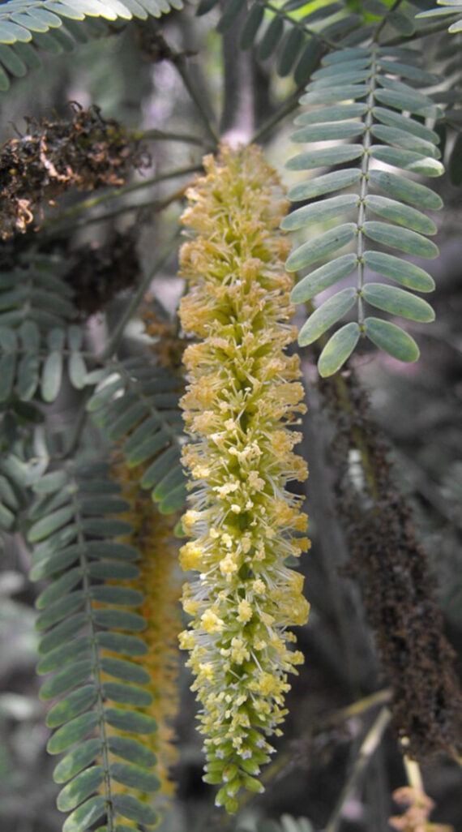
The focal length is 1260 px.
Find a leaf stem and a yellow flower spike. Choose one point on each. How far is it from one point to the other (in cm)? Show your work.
Leaf stem: at (364, 190), depth: about 16.0 cm
Yellow flower spike: at (240, 466), depth: about 15.2 cm
Offset in the image plane: about 3.8 cm
Depth offset = 16.0 - 15.2 = 0.8 cm
Total distance = sqrt(offset in the image plane^2 + depth offset^2) = sqrt(3.8^2 + 0.8^2) = 3.9 cm
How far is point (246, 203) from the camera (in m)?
0.18
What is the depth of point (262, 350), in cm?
16.0
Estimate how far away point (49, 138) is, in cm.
18.1
